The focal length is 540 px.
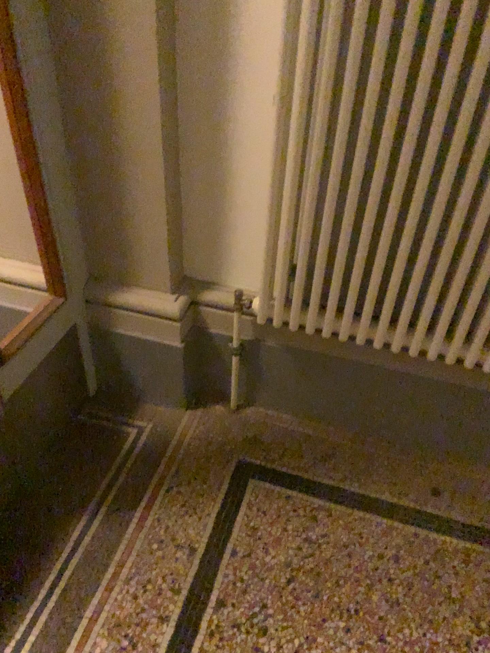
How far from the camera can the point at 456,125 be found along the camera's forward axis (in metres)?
1.07

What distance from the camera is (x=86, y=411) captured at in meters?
1.80

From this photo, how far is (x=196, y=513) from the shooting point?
1521 mm

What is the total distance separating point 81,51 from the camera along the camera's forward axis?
121 centimetres

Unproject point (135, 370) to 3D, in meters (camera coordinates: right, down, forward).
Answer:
(-0.35, 0.16, 1.72)

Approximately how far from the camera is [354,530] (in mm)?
1500

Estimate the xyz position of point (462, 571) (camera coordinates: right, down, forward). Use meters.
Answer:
(0.57, 0.66, 1.43)

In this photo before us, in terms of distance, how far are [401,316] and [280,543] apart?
0.69 meters

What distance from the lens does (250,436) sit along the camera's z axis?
1749 millimetres

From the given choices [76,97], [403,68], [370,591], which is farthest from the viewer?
[370,591]

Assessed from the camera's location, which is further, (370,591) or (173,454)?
(173,454)

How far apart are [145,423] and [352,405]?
0.67 m

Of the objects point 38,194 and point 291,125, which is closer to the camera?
point 291,125

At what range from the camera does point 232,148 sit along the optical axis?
1.36 meters

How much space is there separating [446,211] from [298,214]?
33 centimetres

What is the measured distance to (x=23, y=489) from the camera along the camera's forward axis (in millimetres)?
1474

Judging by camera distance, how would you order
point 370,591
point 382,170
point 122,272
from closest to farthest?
point 382,170, point 370,591, point 122,272

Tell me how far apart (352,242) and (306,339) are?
1.08ft

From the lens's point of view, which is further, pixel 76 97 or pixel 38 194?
pixel 38 194

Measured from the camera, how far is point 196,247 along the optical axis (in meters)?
1.57

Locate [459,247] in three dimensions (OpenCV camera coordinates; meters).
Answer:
(0.50, -0.17, 1.26)

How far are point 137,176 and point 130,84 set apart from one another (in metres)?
0.22

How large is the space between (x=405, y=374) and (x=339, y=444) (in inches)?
13.6
